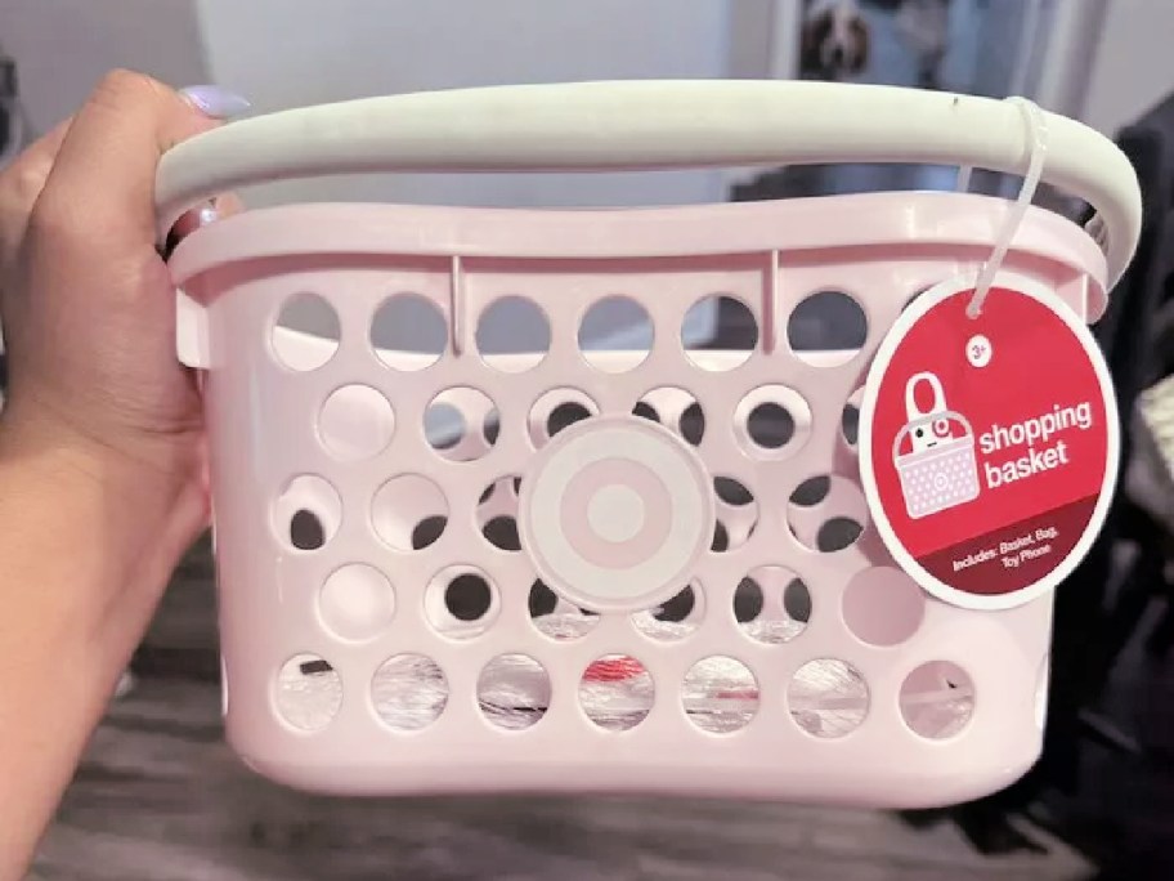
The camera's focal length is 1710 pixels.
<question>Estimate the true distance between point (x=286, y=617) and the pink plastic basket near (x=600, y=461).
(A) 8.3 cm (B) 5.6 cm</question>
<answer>A</answer>
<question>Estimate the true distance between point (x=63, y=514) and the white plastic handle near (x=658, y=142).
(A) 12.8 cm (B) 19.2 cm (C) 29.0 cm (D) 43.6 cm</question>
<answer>B</answer>
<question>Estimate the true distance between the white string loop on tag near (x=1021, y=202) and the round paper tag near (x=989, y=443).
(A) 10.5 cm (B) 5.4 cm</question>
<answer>B</answer>
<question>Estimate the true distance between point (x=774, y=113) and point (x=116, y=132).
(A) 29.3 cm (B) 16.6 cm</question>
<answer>B</answer>
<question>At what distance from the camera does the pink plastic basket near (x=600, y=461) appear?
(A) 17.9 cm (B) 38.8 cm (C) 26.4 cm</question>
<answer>B</answer>
